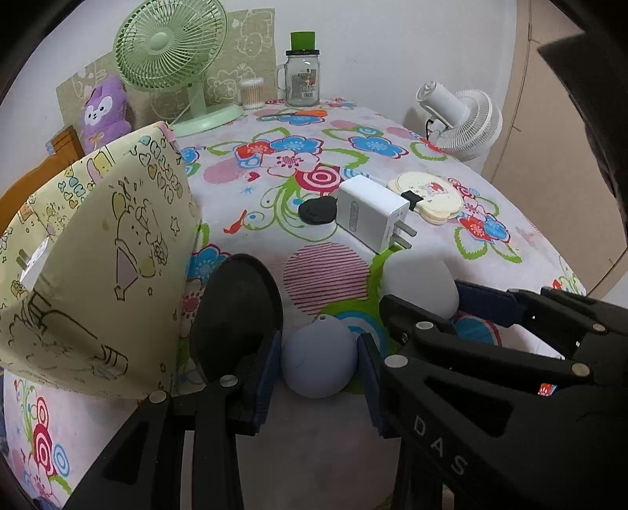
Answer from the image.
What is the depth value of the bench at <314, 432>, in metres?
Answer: 0.100 metres
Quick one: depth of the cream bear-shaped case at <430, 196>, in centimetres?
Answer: 20.5 centimetres
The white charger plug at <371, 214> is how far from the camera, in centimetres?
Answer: 15.4 centimetres
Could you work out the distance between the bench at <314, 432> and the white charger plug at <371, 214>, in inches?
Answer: 5.3 inches
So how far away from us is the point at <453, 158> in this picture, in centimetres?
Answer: 29.6 centimetres
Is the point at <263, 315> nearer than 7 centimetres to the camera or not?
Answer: No
